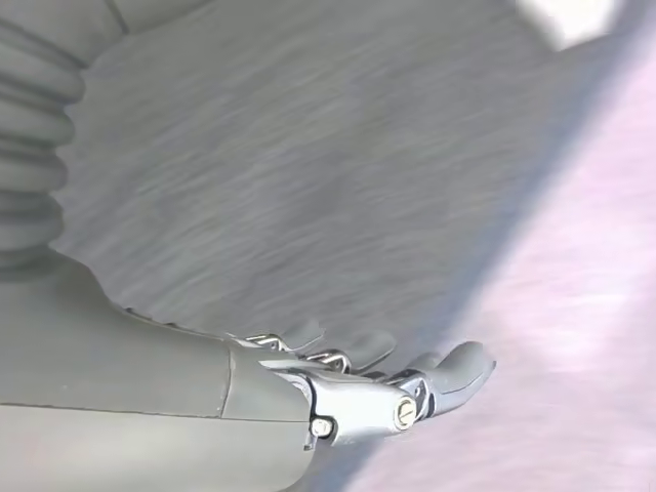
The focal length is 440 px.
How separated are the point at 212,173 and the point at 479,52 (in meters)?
0.67

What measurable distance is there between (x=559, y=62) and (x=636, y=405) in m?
0.99

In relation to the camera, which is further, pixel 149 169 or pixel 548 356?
pixel 548 356

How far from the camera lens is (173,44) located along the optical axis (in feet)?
2.88

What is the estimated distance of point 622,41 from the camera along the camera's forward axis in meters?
1.10

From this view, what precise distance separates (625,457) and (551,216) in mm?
760

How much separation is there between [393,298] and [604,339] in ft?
2.13

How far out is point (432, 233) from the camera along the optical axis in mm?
1047

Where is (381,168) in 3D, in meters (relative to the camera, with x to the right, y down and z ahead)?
(0.124, -0.176, 1.002)

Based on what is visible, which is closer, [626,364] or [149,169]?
[149,169]

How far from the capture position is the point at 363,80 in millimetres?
965

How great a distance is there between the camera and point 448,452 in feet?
3.64

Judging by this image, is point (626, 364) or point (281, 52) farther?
point (626, 364)

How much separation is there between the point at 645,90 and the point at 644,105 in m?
0.04

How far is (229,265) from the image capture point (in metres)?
0.95

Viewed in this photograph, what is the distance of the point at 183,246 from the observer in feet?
3.06

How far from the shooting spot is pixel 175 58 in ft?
2.89

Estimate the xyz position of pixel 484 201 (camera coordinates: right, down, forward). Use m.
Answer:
(0.388, -0.110, 1.069)

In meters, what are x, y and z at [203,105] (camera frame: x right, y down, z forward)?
(-0.247, -0.282, 0.904)

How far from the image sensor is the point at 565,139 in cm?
109.7

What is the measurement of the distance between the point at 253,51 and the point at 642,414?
1430 millimetres
